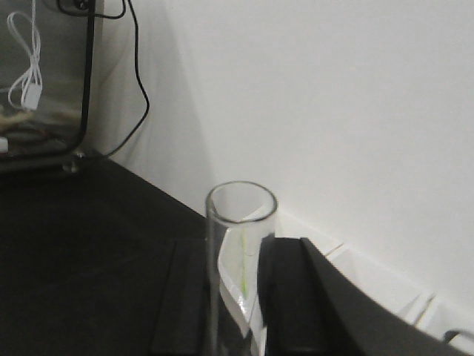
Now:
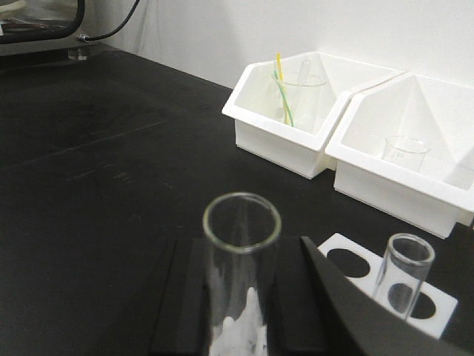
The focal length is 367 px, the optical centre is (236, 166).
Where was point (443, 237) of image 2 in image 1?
out of view
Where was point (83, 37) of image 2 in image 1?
[80, 156]
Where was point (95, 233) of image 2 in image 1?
out of view
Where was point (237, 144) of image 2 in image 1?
hidden
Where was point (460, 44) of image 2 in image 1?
[386, 232]
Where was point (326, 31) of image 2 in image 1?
[286, 195]
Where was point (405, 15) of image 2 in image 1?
[346, 200]
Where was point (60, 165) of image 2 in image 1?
[41, 308]
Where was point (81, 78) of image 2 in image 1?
[71, 194]
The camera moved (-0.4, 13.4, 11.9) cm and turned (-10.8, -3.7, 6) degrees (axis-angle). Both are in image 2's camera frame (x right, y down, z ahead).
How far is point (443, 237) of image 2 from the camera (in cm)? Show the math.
In image 1: out of view, so can't triangulate
Depth ≈ 39.9 cm
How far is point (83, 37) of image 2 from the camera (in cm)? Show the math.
In image 1: (80, 156)
Lens distortion: small
With the camera's turn undone = (80, 156) rotated by (10.8, 3.7, -6) degrees = (101, 102)
Shift in y = 102 - 37 = 65 px
Pixels from centre = 102 - 166 = -64 px
Depth = (focal length × move down - pixels from centre × move ahead) / shift = (367 × 13.4 - (-64) × 11.9) / 65 = (4917.8 - (-761.6)) / 65 = 5679.4 / 65 = 87.4 cm
